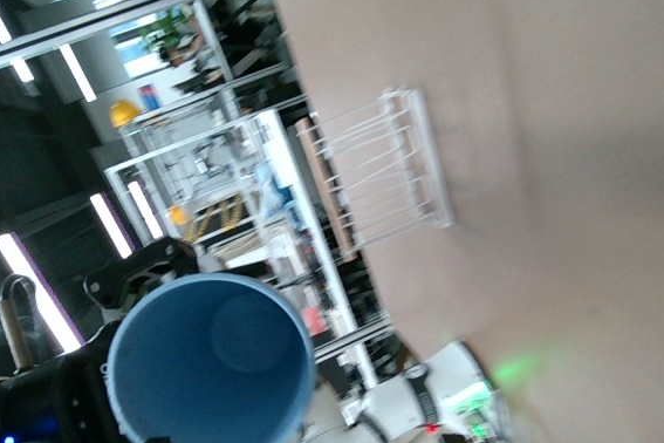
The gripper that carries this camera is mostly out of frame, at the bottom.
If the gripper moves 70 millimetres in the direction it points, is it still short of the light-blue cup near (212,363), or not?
No
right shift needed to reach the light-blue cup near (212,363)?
No
